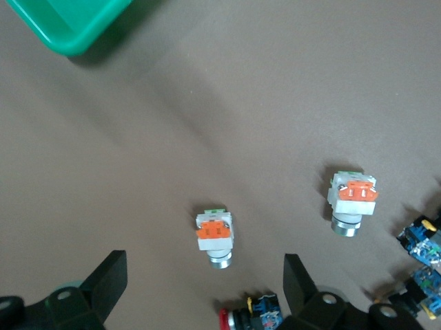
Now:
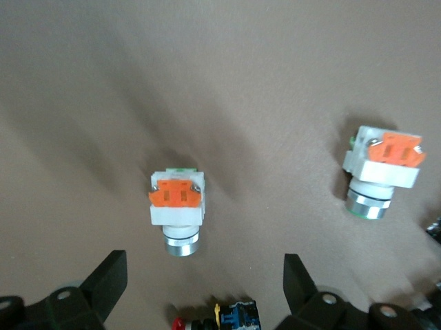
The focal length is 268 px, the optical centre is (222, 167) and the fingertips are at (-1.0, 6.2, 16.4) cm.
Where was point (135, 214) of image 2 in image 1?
[187, 242]
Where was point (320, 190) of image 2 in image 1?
[313, 216]
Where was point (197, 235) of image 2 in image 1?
[230, 253]
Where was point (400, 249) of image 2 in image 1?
[378, 252]
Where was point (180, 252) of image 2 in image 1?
[220, 266]
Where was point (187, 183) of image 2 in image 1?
[220, 223]
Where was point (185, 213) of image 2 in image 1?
[221, 241]
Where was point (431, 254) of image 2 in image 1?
[402, 254]
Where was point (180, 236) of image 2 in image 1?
[219, 256]
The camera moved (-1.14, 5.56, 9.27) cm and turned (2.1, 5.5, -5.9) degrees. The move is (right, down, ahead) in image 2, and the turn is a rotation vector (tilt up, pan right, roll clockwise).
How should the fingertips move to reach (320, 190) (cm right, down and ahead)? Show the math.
Same point in image 1: (313, 216)
Lens distortion: small
Corrected for the turn = (313, 216) rotated by (-2.1, -5.5, 5.9) degrees = (280, 232)
Disparity in y = 232 − 190 = 42 px
Pixels from centre = 232 − 167 = 65 px
Depth = (focal length × move down − pixels from centre × move ahead) / disparity = (268 × 5.56 − 65 × 9.27) / 42 = (1490.08 − 602.55) / 42 = 887.53 / 42 = 21.1 cm
Right of the camera = (x − centre x) × depth / focal length = (320 − 222) × 21.1 / 268 = 7.7 cm
Down from the camera = (y − centre y) × depth / focal length = (190 − 167) × 21.1 / 268 = 1.8 cm
From the fingertips = (right, down, depth) − fingertips = (7.7, 1.8, 21.1) − (-1.0, 6.2, 16.4) = (8.7, -4.4, 4.7) cm
Would closing now pinch that exact spot? no
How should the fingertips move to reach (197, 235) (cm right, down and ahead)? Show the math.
Same point in image 1: (230, 253)
Lens distortion: small
Corrected for the turn = (230, 253) rotated by (-2.1, -5.5, 5.9) degrees = (195, 263)
Disparity in y = 263 − 235 = 28 px
Pixels from centre = 263 − 167 = 96 px
Depth = (focal length × move down − pixels from centre × move ahead) / disparity = (268 × 5.56 − 96 × 9.27) / 28 = (1490.08 − 889.92) / 28 = 600.16 / 28 = 21.4 cm
Right of the camera = (x − centre x) × depth / focal length = (197 − 222) × 21.4 / 268 = -2.0 cm
Down from the camera = (y − centre y) × depth / focal length = (235 − 167) × 21.4 / 268 = 5.4 cm
From the fingertips = (right, down, depth) − fingertips = (-2.0, 5.4, 21.4) − (-1.0, 6.2, 16.4) = (-1.0, -0.8, 5.0) cm
Would closing now pinch that exact spot? no
